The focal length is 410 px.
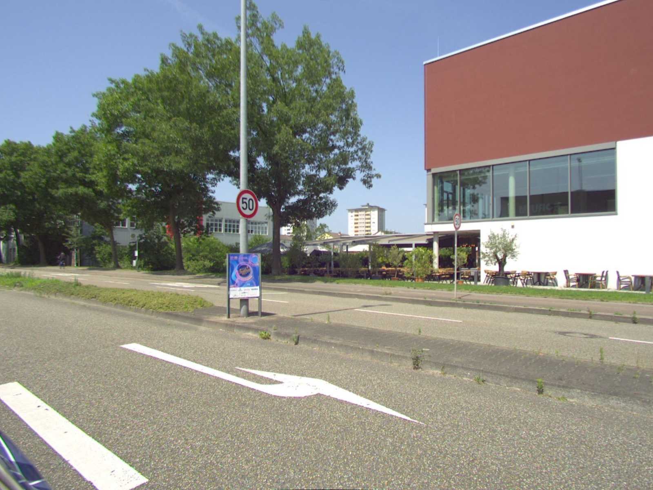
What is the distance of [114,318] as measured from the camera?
9.20 meters

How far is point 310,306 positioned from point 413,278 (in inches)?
462

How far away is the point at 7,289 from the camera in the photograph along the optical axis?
16.5 m

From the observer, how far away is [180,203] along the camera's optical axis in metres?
33.0

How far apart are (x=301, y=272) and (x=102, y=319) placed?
74.4 ft

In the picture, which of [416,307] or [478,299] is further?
[478,299]

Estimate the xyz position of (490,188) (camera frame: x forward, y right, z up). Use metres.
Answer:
(24.20, 9.78, 3.28)

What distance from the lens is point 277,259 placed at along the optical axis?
84.3ft

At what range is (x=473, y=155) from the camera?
2501 centimetres

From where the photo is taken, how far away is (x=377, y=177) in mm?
23494

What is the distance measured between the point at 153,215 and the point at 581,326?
102 ft

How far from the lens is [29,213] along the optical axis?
172 feet

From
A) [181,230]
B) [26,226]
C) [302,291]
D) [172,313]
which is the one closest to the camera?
[172,313]

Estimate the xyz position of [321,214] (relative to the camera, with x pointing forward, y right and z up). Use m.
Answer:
(25.10, -0.32, 1.82)

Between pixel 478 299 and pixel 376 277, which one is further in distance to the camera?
pixel 376 277

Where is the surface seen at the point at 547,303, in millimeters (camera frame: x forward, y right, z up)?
(12971, 7038, -1803)

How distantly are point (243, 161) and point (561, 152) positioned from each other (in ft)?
59.1

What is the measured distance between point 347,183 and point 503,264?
9105mm

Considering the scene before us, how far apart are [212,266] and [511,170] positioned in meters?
34.2

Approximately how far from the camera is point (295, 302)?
1420cm

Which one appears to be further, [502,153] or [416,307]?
[502,153]

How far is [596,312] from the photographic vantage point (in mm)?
11204

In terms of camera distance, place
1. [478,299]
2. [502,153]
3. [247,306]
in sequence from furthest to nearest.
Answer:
[502,153] > [478,299] > [247,306]
